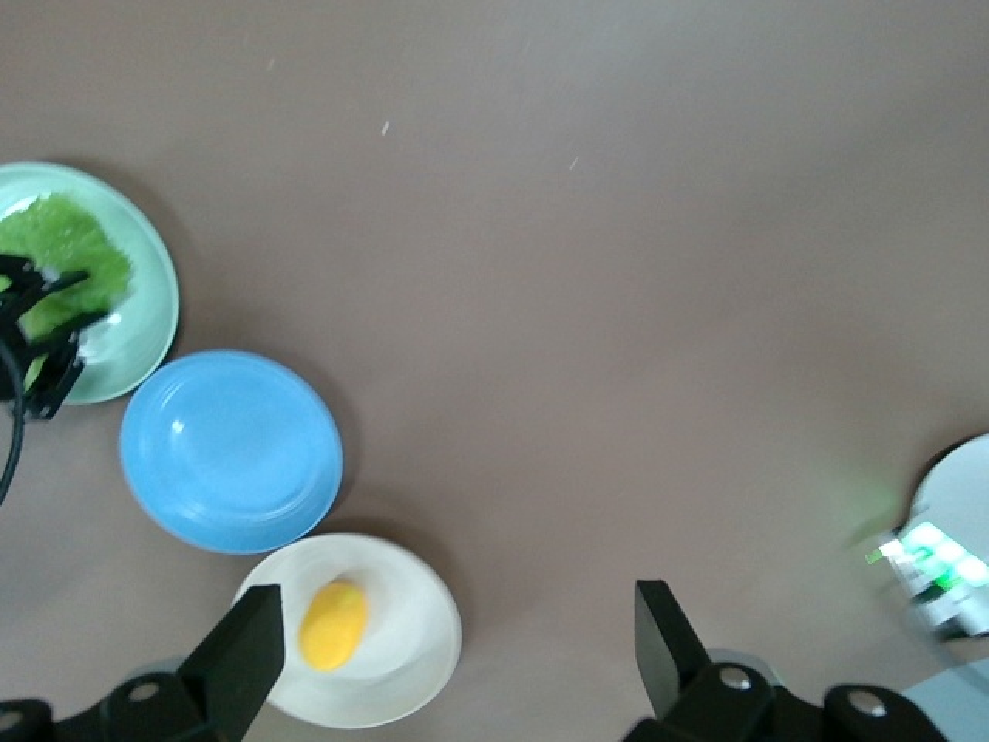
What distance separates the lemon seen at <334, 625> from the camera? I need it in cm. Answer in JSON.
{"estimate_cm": 53.9}
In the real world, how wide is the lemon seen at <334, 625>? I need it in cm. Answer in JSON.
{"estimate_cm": 5.6}
